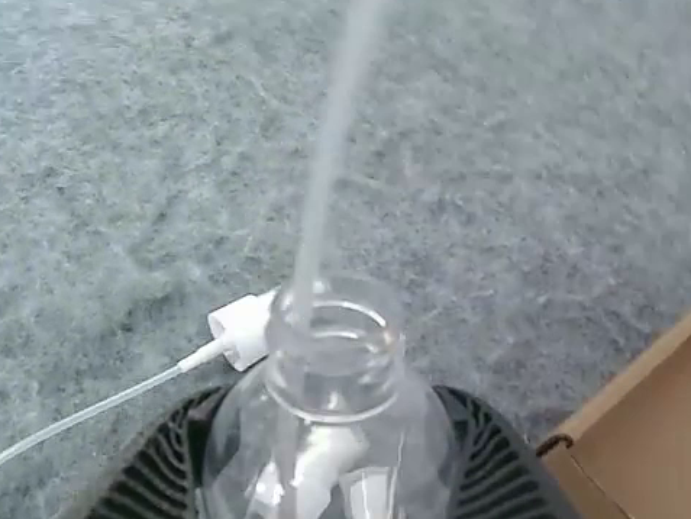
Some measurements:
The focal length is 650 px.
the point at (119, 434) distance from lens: 0.225 m
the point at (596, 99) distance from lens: 0.340 m
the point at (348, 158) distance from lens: 0.302 m
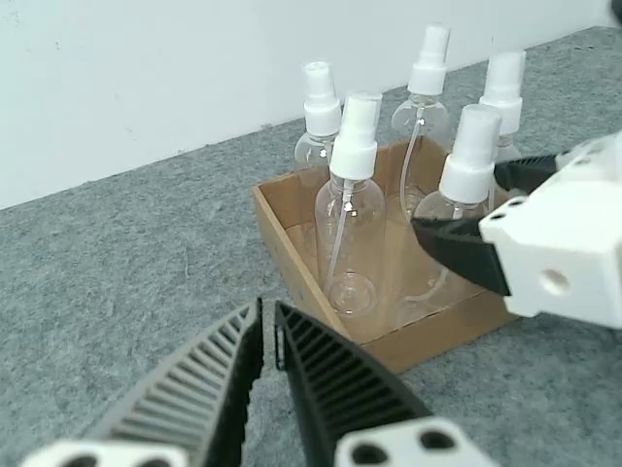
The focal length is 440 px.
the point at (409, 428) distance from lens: 0.076 m
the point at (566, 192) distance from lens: 0.149 m
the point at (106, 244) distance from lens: 0.371 m
